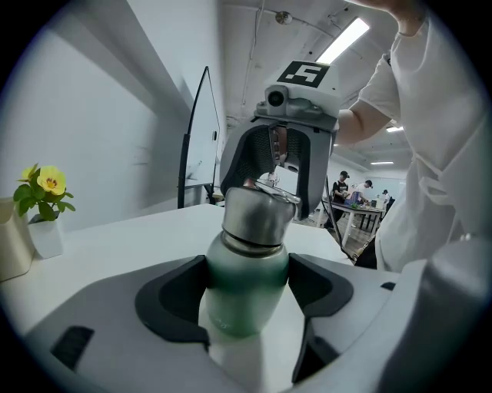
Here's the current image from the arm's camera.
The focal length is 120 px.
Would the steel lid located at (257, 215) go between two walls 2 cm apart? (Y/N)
N.
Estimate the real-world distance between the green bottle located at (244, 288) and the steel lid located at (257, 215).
Approx. 4.9 cm.
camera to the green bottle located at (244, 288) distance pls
Approx. 6.2 cm.
